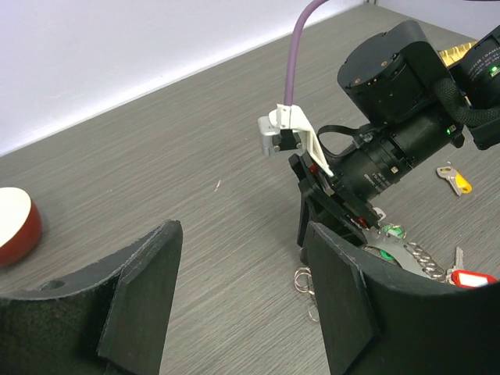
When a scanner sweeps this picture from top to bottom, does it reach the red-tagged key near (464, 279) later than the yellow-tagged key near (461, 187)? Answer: Yes
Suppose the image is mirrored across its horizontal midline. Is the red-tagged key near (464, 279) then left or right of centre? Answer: Right
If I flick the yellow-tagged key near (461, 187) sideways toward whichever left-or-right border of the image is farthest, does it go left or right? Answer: Left
